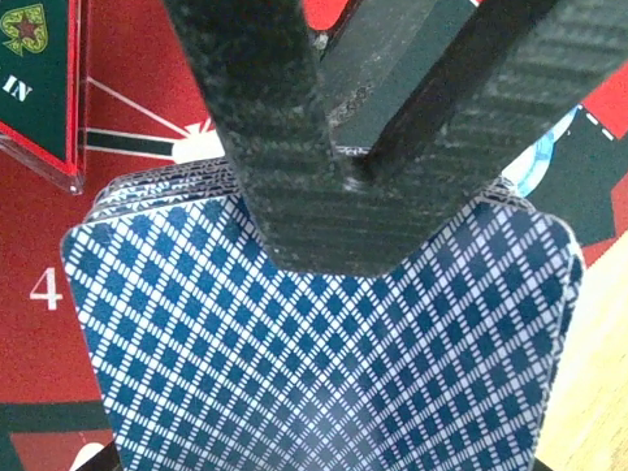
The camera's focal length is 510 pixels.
Prompt: Can you tell how far the point at (436, 44) is from the camera?
Response: It's about 6.2 inches away.

Prompt: Given 10 inches, is the point at (455, 0) nearer the camera than that?
Response: yes

Prompt: Depth of the point at (407, 301) minus depth of the point at (611, 47)?
Response: My estimate is 0.8 inches.

Prompt: For this image, determine the depth of the point at (242, 314).
Response: Estimated at 2.5 inches.

Prompt: What's the camera's distance to the point at (442, 119)?
Response: The point at (442, 119) sits about 1.8 inches away.

Prompt: Length of the straight line joining the point at (611, 47) and the point at (242, 314)?
Response: Looks like 1.8 inches.

Prompt: depth from camera for the point at (333, 338)
Response: Somewhere near 2.5 inches.

